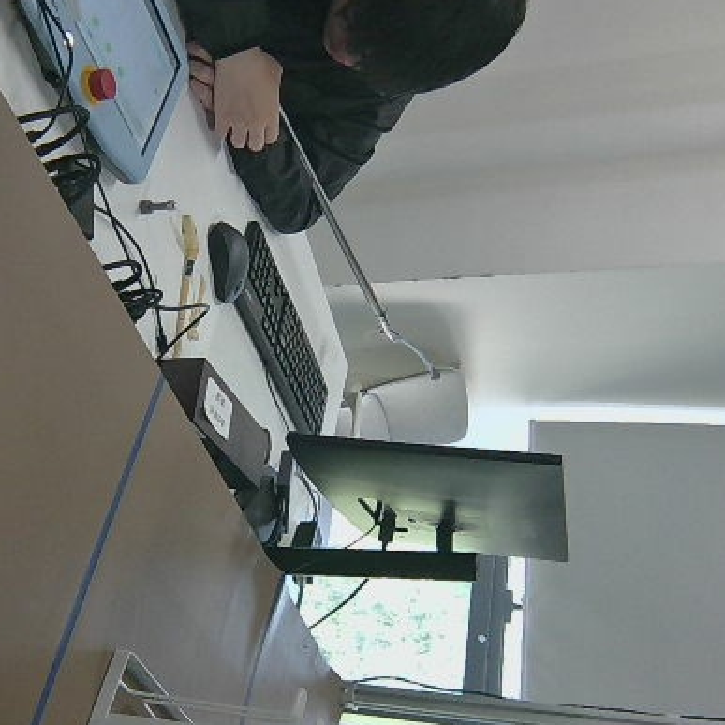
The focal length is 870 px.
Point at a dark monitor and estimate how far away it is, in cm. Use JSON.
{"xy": [458, 499], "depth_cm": 110.3}
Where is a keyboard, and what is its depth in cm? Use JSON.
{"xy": [266, 310], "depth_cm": 132.8}
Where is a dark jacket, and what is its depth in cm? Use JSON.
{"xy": [338, 113], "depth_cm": 132.4}
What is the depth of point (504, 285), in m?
2.311
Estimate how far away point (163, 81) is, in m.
0.978
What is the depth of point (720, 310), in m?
2.215
